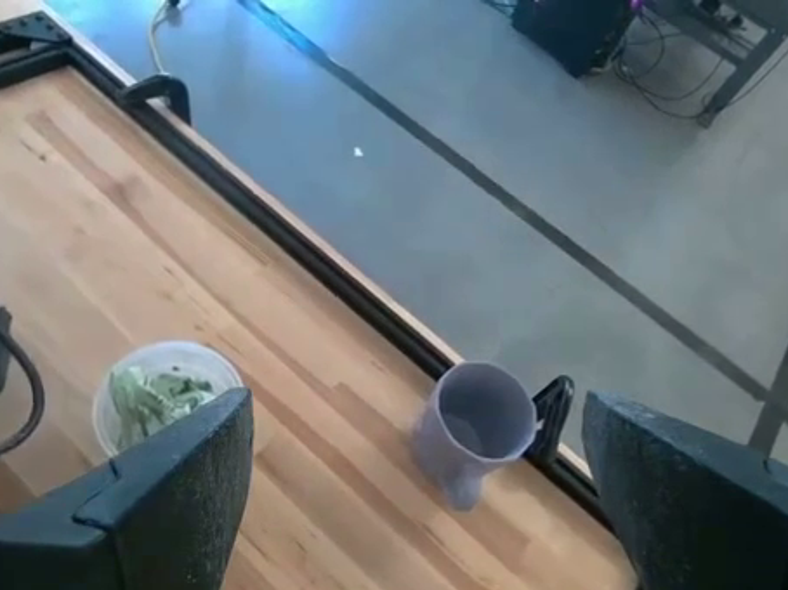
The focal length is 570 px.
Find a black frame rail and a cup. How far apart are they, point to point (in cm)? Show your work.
Black frame rail: pixel (0, 58), depth ≈ 64.9 cm
Cup: pixel (478, 424), depth ≈ 50.9 cm
Difference across the image ≈ 66.0 cm
Depth difference = 64.9 - 50.9 = 14.0 cm
Distance = √(difference across the image² + depth difference²) = √(66.0² + 14.0²) = 67.5 cm
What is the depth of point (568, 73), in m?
2.580
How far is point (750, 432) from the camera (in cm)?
171.4
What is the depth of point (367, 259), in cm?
172.7
